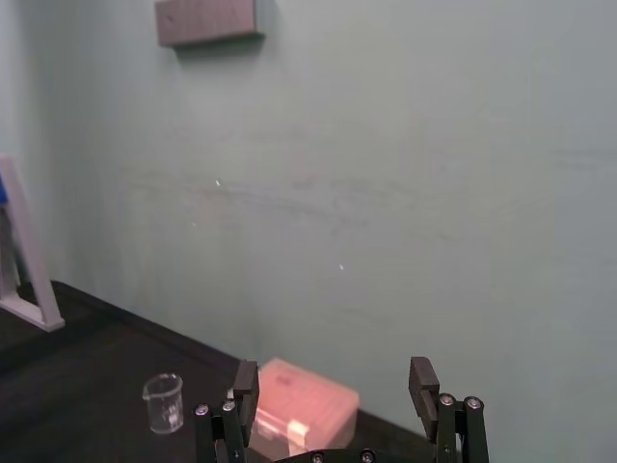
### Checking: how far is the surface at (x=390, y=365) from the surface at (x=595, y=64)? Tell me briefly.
Going straight from the surface at (x=390, y=365) to the surface at (x=595, y=64) covers 57.7 centimeters.

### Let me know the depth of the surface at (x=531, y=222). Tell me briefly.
The surface at (x=531, y=222) is at a depth of 55.6 centimeters.

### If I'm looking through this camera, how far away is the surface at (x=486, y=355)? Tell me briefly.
From the lens, the surface at (x=486, y=355) is about 63.8 centimeters away.

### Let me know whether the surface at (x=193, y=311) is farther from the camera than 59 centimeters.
yes

